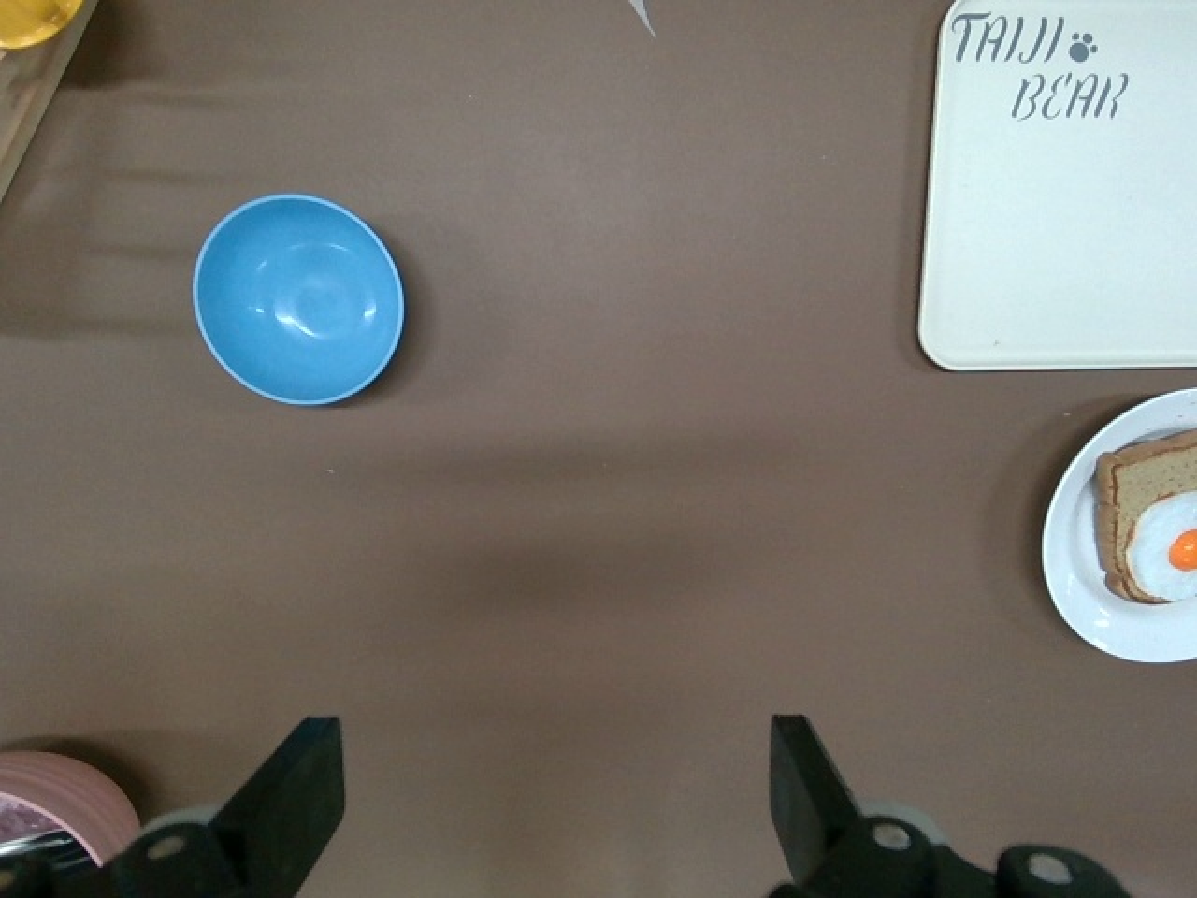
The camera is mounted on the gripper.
Dragging the cream bear-print tray located at (1061, 188) to the left in the image: toward the centre or away from the centre? Format: JSON Answer: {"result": "toward the centre"}
If you covered the right half of this photo with your hand, would most of the cream bear-print tray located at (1061, 188) still be visible? Format: JSON Answer: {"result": "no"}
Pushing the blue bowl located at (296, 289) from its left side in the image, would it travel toward the middle or the edge of the photo? Format: JSON Answer: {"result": "the middle"}
